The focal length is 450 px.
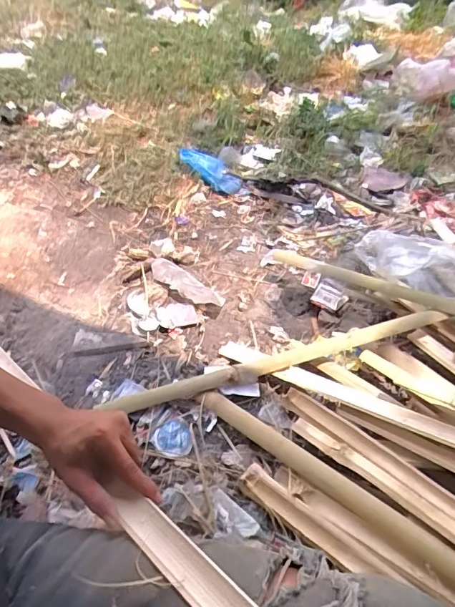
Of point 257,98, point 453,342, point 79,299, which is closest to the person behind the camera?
point 453,342

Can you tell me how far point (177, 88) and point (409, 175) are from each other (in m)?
0.930

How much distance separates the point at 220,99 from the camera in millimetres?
1680

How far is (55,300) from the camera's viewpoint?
100.7 centimetres

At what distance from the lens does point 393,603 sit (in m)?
0.357

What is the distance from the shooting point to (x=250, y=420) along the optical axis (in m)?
0.791

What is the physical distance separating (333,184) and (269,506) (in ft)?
3.289

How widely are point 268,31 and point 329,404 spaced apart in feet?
6.685

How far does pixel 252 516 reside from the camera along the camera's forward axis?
0.693 metres

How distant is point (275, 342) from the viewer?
94.9 cm

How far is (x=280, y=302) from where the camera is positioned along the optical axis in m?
1.041

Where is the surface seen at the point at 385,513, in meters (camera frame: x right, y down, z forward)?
(0.234, 0.312, 0.665)

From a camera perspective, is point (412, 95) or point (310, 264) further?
point (412, 95)

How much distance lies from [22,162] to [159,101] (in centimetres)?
60.0

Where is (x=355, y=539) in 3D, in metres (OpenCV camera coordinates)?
(0.187, 0.343, 0.651)

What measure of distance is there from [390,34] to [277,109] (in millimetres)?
1224

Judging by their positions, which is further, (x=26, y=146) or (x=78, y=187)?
(x=26, y=146)

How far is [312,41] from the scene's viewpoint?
6.758ft

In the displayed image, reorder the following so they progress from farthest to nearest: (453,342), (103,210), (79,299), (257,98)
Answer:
(257,98), (103,210), (79,299), (453,342)

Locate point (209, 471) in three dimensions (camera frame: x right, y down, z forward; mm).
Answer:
(-31, 281, 750)

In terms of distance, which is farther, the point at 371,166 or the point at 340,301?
the point at 371,166

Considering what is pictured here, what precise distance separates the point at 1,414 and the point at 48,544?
13.8 centimetres

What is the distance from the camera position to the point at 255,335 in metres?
0.960
